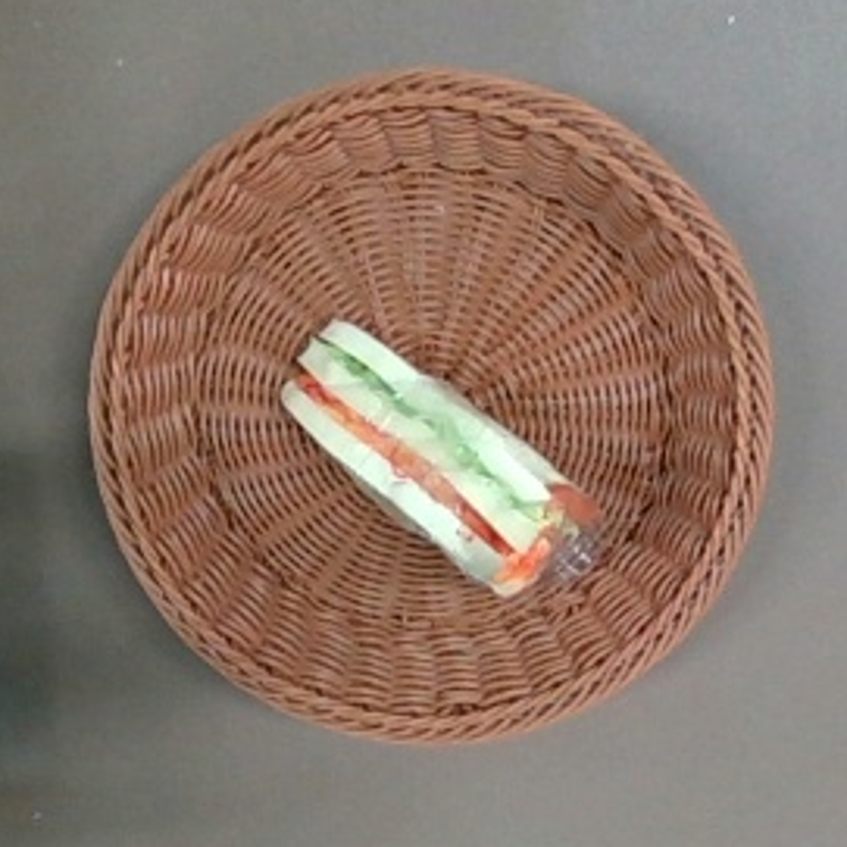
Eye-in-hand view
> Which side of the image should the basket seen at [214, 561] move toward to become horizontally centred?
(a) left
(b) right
b
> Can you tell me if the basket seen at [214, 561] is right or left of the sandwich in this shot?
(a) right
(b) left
b
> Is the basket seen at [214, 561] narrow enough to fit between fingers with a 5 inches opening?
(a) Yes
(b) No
b
